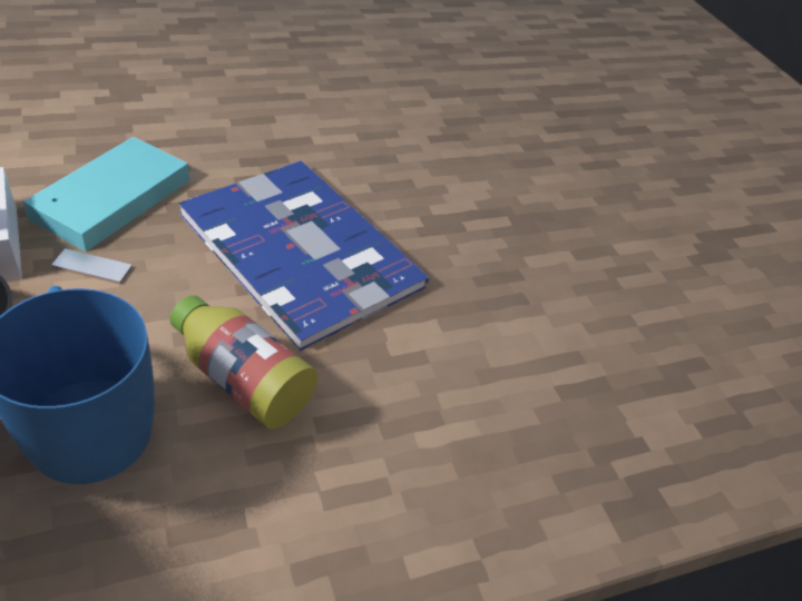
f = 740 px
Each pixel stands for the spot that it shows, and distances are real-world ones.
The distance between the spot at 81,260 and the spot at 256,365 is 22 centimeters.
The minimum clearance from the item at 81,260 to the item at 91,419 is 8 centimeters.
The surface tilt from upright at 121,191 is 90 degrees.
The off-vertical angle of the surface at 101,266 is 90 degrees.
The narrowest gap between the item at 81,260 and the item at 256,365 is 8 centimeters.
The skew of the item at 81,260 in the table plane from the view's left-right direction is 12 degrees.
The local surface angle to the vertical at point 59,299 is 0 degrees.
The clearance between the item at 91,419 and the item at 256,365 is 3 centimeters.
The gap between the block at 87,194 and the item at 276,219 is 3 centimeters.
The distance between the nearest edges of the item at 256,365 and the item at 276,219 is 3 centimeters.
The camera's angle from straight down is 45 degrees.
